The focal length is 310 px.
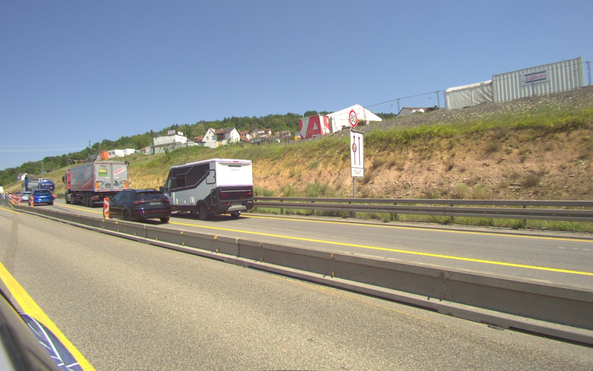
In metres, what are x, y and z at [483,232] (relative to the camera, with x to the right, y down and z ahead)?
(5.67, 1.38, 9.10)

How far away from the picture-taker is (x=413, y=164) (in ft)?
58.3

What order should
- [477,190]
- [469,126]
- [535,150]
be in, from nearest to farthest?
[477,190], [535,150], [469,126]

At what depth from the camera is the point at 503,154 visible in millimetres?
15177

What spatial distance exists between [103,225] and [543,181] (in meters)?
17.2

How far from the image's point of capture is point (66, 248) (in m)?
8.13

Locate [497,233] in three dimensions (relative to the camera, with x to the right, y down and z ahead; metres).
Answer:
(5.87, 1.37, 8.82)

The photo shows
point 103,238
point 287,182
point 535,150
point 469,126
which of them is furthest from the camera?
point 287,182

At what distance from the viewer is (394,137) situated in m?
20.3

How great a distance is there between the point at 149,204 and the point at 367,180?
39.3 feet

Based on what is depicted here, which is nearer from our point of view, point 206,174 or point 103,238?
point 103,238

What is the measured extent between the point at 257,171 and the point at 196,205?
3.25m

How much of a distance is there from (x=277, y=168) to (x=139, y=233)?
17.6 meters

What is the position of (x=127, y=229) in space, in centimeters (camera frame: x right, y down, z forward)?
(-500, 134, 938)

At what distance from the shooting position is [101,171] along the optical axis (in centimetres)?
2453

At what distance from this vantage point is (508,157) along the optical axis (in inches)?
587

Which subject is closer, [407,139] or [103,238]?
[103,238]

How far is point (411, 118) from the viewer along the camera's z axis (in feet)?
93.3

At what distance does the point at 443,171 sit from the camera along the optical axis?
16.4 m

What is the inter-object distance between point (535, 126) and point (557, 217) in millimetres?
9098

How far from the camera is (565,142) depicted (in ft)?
45.7

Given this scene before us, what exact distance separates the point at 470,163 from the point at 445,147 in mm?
2162

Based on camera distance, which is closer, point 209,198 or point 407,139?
point 209,198
